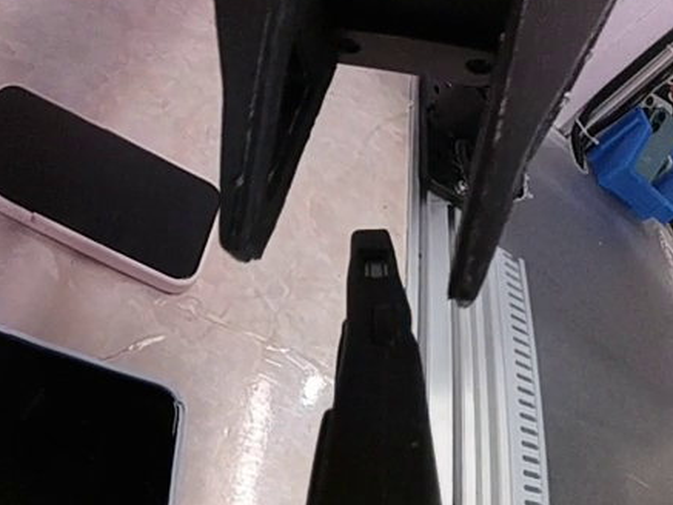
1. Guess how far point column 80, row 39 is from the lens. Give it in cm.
The depth is 32.6 centimeters.
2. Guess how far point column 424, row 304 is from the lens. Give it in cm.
The depth is 36.9 centimeters.
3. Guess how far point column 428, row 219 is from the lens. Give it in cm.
The depth is 42.8 centimeters.
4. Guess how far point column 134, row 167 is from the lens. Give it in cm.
The depth is 28.2 centimeters.
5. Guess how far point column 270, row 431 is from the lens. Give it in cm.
The depth is 25.7 centimeters.
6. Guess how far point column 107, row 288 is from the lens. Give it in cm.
The depth is 25.0 centimeters.
